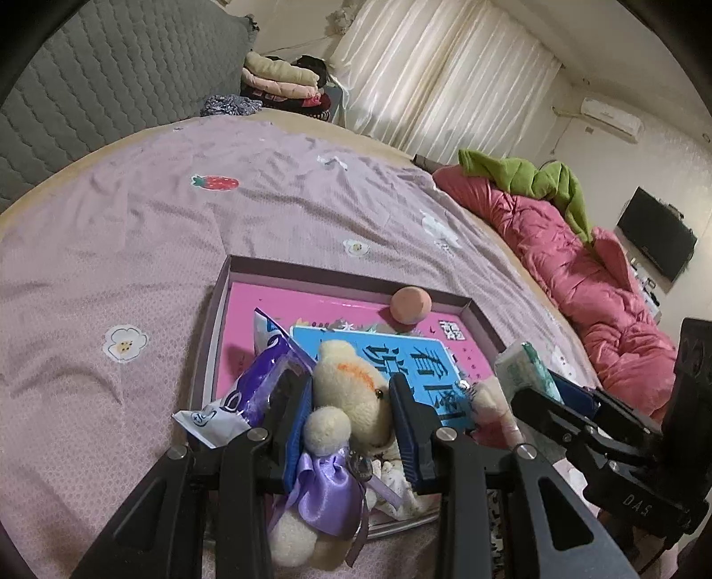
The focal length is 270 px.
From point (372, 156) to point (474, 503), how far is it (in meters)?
1.062

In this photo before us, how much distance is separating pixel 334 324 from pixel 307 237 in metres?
0.143

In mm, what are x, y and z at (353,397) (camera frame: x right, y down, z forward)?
(0, 35, 109)

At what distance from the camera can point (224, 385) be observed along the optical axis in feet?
0.550

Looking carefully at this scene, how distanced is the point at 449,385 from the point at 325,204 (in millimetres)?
324

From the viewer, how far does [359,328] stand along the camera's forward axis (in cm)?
26.5

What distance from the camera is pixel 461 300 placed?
0.341 metres

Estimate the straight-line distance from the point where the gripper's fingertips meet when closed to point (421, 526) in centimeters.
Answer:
11.8

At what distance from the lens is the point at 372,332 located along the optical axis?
266mm

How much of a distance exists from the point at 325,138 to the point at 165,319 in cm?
100.7

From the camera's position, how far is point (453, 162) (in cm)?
251.6

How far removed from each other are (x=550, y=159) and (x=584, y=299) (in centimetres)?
301.0

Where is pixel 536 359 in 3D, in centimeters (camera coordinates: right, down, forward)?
(9.9, 2.6, 12.1)

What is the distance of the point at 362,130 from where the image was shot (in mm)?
2257

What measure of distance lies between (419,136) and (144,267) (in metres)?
2.857

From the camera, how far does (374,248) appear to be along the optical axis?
37.8 cm

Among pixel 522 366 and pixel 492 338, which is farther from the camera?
pixel 492 338

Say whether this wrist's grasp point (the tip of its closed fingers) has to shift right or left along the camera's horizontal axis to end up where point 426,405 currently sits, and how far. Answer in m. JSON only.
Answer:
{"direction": "right", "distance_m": 0.028}

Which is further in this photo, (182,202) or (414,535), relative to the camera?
(182,202)

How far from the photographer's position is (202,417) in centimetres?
10.5

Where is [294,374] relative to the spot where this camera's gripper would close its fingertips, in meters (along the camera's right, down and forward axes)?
(-0.033, 0.001, 0.019)

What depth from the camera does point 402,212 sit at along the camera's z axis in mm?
524

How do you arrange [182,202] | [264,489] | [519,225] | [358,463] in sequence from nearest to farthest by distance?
[264,489], [358,463], [182,202], [519,225]

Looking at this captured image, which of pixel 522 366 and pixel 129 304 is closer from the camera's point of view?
pixel 522 366

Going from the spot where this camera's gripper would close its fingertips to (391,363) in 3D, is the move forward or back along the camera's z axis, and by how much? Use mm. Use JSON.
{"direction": "forward", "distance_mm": 113}

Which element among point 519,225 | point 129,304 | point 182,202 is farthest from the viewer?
point 519,225

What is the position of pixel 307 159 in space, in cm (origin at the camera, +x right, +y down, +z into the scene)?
(-10.4, -34.8, 55.0)
